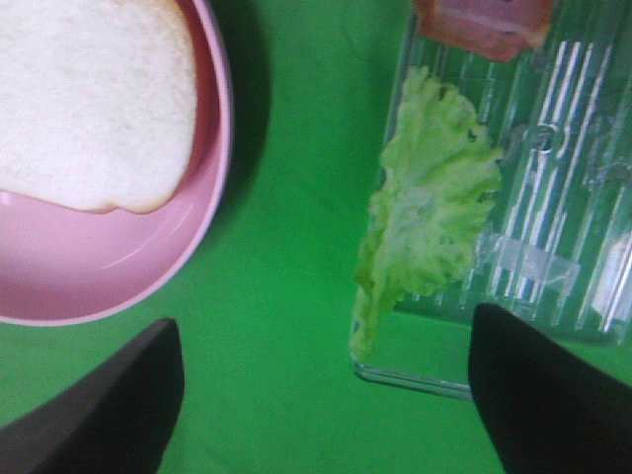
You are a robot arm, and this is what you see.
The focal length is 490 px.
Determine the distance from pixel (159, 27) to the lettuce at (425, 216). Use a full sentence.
The lettuce at (425, 216) lies at a distance from pixel (159, 27) of about 13.8 centimeters.
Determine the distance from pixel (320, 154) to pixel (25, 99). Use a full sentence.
Pixel (25, 99) lies at a distance from pixel (320, 154) of about 13.1 centimeters.
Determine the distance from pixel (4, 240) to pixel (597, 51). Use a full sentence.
Pixel (597, 51) lies at a distance from pixel (4, 240) of about 30.2 centimeters.
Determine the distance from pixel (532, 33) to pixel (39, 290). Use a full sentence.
Pixel (39, 290) lies at a distance from pixel (532, 33) of about 26.0 centimeters.
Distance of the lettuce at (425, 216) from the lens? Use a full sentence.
The lettuce at (425, 216) has a depth from the camera of 22.2 centimeters.
